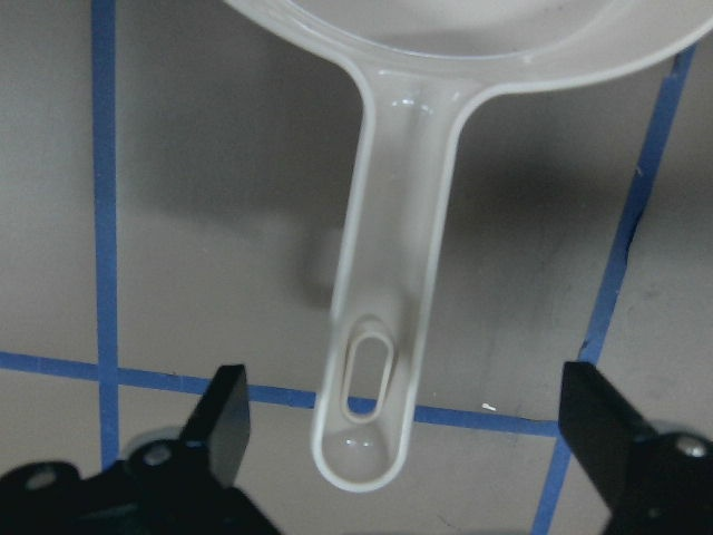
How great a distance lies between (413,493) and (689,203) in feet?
0.637

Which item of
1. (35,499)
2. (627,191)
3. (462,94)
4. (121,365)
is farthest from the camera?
(121,365)

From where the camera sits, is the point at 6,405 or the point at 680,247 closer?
the point at 680,247

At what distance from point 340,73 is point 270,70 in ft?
0.099

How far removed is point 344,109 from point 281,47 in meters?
0.037

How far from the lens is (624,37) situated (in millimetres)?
209

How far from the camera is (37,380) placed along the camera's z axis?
258 mm

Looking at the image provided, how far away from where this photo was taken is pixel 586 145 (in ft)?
0.748

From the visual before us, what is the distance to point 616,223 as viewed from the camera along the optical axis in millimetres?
236

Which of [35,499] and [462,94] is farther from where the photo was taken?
[462,94]

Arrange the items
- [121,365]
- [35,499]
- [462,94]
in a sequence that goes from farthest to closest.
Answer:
[121,365], [462,94], [35,499]

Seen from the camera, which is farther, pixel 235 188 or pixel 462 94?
pixel 235 188

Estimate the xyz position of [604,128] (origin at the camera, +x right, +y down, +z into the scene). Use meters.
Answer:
(0.107, -0.061, 0.226)

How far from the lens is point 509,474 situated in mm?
266

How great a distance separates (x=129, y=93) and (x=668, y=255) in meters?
0.254

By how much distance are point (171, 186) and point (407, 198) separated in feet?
0.353

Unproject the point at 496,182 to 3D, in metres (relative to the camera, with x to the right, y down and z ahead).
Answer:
(0.061, -0.038, 0.231)

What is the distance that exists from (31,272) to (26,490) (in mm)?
182

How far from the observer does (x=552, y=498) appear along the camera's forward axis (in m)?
0.271

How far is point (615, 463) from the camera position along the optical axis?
0.113 m

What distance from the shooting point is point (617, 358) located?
0.823 feet

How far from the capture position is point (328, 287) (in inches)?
9.59

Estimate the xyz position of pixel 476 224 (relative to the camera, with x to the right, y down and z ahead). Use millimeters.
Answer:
(53, -19, 236)
